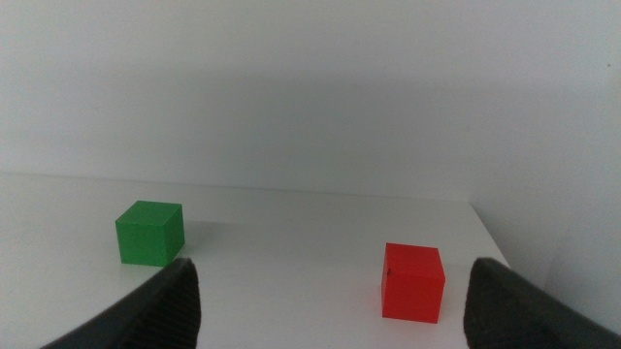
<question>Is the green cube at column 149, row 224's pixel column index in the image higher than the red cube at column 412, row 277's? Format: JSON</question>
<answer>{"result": "no"}</answer>
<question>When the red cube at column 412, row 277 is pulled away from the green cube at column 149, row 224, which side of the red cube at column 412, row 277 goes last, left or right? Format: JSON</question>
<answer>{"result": "left"}</answer>
